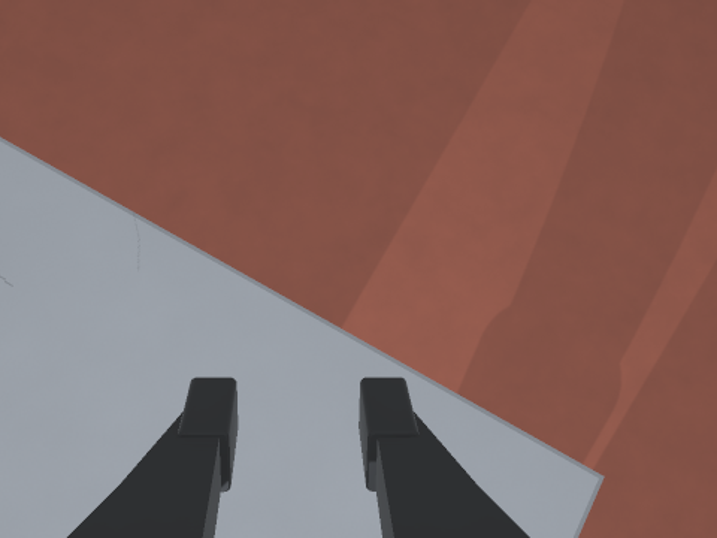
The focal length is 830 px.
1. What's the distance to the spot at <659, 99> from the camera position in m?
The spot at <659, 99> sits about 1.44 metres away.
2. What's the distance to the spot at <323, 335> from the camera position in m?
The spot at <323, 335> sits about 0.28 metres away.
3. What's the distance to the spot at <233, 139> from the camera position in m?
The spot at <233, 139> sits about 1.33 metres away.
